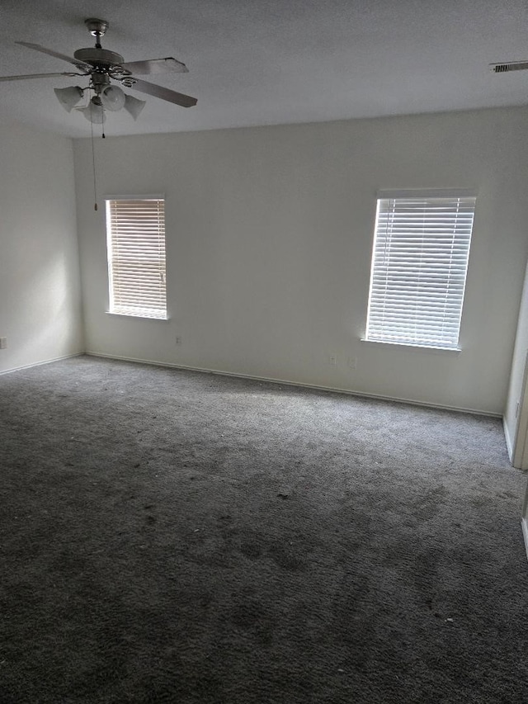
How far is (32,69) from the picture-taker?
10.4 ft

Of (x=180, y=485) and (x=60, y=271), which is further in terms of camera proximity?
(x=60, y=271)

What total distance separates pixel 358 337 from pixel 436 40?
100 inches

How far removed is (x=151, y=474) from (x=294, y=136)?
333cm

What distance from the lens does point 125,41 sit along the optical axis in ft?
8.86

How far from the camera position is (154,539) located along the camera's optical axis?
2.29 metres

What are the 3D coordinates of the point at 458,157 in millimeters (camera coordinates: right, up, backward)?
(1627, 1631, -3883)

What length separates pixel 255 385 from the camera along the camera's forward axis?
4.82 m

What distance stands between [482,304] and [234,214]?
254 cm

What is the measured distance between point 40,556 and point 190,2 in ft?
8.80

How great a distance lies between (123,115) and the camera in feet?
13.7

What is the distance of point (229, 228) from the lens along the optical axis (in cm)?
484

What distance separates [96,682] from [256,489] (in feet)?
4.56

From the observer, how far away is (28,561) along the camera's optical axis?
2.10 meters

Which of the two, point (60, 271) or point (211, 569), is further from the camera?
point (60, 271)

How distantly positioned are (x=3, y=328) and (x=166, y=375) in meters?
1.79

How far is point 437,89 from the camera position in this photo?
3293 mm

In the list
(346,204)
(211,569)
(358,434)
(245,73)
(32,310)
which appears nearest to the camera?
(211,569)

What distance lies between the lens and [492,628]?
1807mm

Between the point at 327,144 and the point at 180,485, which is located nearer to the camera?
the point at 180,485

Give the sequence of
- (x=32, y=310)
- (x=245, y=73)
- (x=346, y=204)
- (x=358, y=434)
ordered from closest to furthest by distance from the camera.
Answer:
1. (x=245, y=73)
2. (x=358, y=434)
3. (x=346, y=204)
4. (x=32, y=310)

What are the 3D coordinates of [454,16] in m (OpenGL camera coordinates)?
(0.92, 1.61, -2.23)

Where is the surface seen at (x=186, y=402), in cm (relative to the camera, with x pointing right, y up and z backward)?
(-72, -46, -425)
